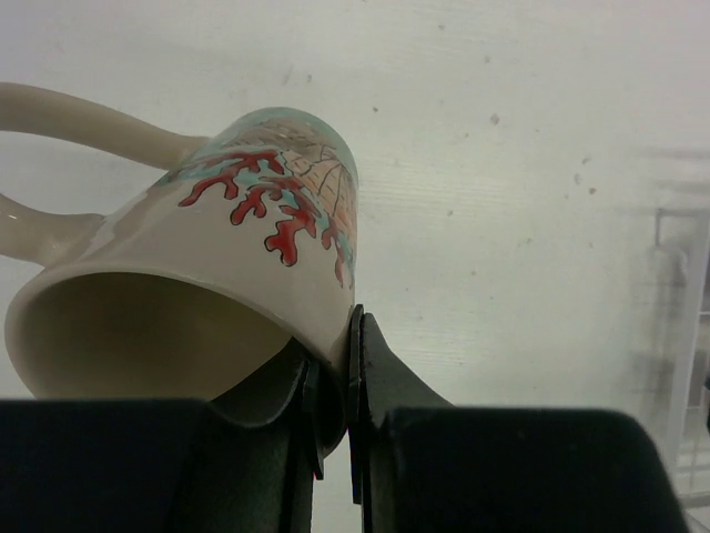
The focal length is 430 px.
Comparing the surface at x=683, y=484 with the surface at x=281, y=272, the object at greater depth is the surface at x=683, y=484.
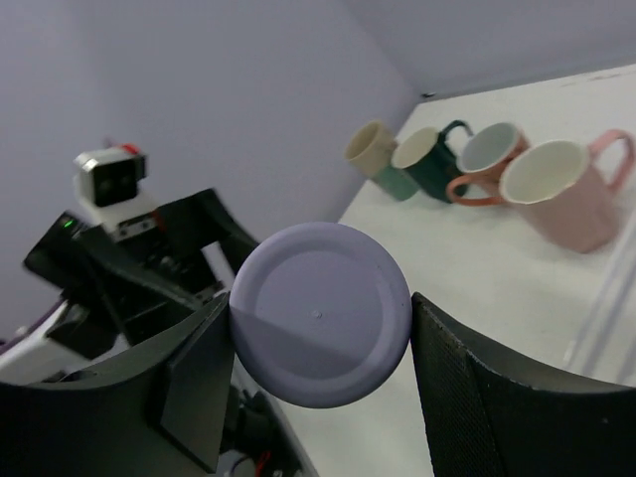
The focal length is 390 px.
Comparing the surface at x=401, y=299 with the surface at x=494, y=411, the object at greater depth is the surface at x=401, y=299.
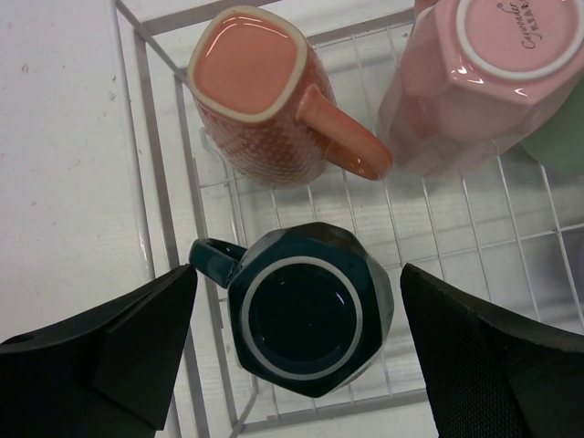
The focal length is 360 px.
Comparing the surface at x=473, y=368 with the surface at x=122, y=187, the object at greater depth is the surface at x=122, y=187.
